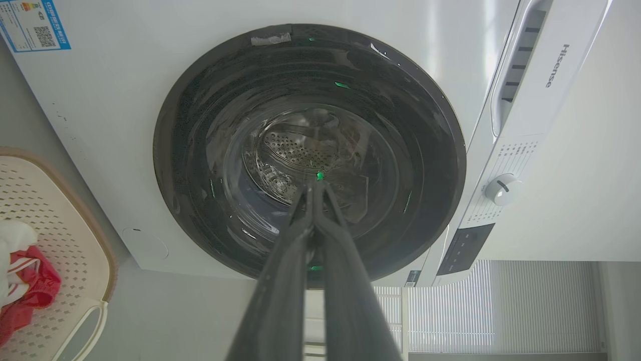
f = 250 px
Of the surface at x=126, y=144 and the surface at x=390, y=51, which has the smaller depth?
The surface at x=390, y=51
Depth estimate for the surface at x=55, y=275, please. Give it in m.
Roughly 0.397 m
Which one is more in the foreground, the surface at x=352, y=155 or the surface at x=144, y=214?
The surface at x=352, y=155
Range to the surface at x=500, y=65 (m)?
Roughly 0.328 m
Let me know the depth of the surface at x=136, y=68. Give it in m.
Roughly 0.360 m
